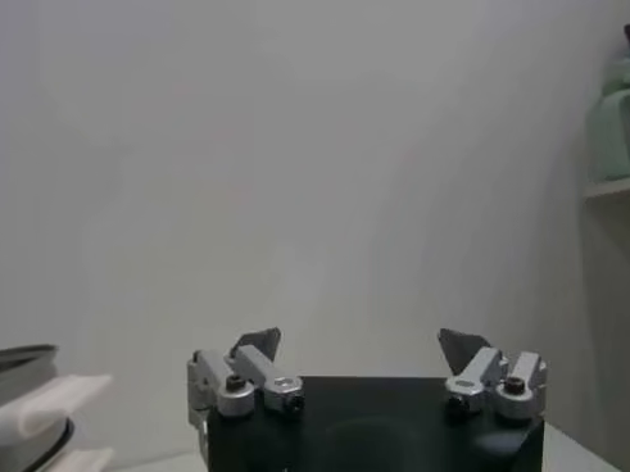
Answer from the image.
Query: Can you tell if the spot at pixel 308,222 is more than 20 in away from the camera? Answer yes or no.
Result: Yes.
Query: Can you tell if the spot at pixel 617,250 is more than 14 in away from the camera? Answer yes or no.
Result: Yes.
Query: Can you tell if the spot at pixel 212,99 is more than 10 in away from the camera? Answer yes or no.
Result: Yes.
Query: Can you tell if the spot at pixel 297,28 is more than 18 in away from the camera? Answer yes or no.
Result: Yes.
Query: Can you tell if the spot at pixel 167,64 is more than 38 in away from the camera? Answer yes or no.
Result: No.
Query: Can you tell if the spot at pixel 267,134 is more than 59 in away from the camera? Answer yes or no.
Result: No.
